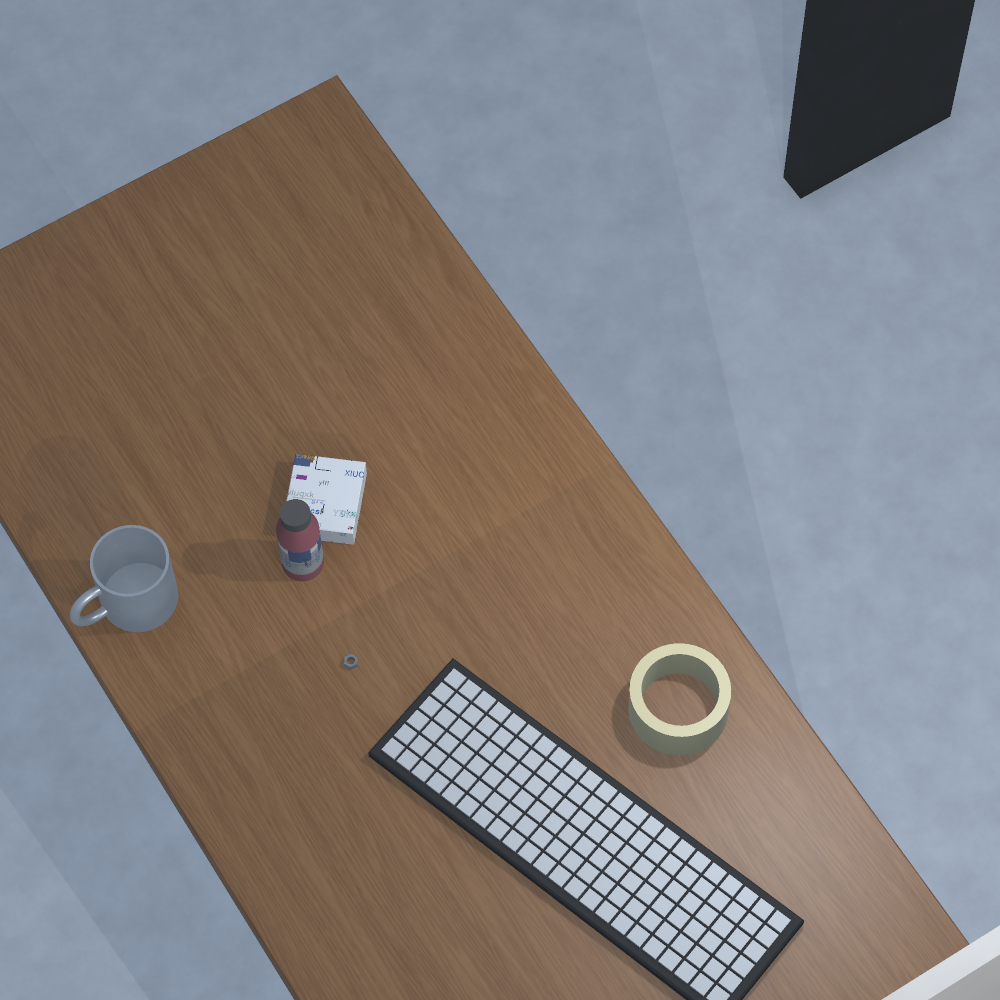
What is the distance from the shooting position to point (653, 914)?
2.898 metres

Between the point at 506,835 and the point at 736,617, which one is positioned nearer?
the point at 506,835

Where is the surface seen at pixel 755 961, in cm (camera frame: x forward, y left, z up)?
(287.6, -24.1, -43.5)

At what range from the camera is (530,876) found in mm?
2922

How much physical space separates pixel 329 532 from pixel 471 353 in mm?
262

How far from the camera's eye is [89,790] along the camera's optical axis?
3974mm

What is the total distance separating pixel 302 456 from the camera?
3.114 metres

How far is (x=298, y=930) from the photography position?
114.68 inches

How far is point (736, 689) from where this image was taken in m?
3.021

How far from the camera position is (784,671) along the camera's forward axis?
4.040 metres

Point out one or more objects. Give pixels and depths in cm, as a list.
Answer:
- bottle [299,541]: 300.5 cm

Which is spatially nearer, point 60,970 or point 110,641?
point 110,641

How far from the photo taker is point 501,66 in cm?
448.3

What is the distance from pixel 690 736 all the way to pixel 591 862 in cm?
15.5

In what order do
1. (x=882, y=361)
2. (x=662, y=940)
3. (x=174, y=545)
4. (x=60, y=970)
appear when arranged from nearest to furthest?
(x=662, y=940)
(x=174, y=545)
(x=60, y=970)
(x=882, y=361)

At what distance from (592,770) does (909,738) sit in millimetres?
1120

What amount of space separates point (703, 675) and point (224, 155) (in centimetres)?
80.1

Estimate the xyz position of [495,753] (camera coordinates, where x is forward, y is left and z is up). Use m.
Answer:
(2.974, 0.004, -0.247)
